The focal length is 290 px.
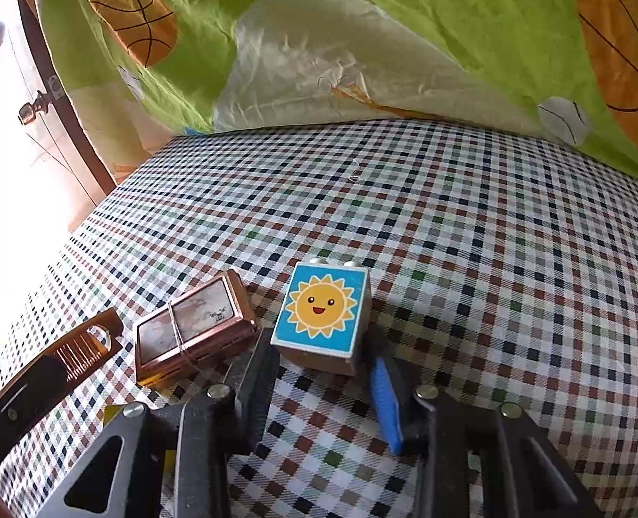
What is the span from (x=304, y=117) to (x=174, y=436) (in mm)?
293

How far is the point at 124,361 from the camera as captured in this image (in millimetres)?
143

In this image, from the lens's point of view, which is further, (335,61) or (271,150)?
(271,150)

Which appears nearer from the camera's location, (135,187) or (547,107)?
(547,107)

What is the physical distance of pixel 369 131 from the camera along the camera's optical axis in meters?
0.259

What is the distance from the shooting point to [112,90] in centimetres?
32.7

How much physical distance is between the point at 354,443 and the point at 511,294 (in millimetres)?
106

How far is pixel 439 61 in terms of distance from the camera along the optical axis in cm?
19.0

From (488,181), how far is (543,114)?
10.2 centimetres

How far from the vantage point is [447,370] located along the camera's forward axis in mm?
111

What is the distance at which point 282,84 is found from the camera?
254mm

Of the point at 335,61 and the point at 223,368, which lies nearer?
the point at 223,368

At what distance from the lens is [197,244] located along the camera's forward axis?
0.199 m

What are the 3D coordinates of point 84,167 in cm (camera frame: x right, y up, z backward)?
(-49.4, 19.4, -43.9)

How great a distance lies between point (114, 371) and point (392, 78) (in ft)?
1.041

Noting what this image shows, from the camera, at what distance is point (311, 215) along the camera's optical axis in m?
0.194

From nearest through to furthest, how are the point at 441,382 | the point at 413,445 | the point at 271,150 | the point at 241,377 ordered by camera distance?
the point at 413,445
the point at 241,377
the point at 441,382
the point at 271,150

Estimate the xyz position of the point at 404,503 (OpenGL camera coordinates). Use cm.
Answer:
(3.3, -9.3, -7.8)

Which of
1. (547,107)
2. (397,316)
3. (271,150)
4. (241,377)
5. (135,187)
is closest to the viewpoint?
(241,377)

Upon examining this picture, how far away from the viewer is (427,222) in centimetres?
17.0

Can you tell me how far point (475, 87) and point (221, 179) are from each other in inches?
9.78

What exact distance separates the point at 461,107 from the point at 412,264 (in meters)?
0.181

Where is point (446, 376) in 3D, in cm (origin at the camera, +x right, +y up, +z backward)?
(5.5, -5.1, -10.9)
